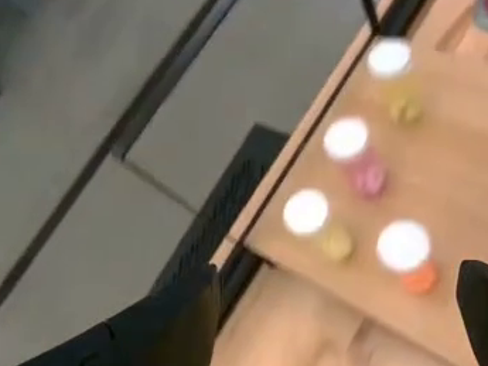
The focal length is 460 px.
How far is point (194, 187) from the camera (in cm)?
157.8
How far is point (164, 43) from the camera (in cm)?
197.1
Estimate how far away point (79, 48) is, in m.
2.196
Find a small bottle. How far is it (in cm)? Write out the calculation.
Pixel: (389, 60)
Edge pixels: (378, 84), (412, 77)
Apparent size = √((412 - 378)² + (84 - 77)²) = 35 px
Real size ≈ 2.1 cm
Distance = focal length × real size / apparent size = 460 × 2.1 / 35 = 27.6 cm
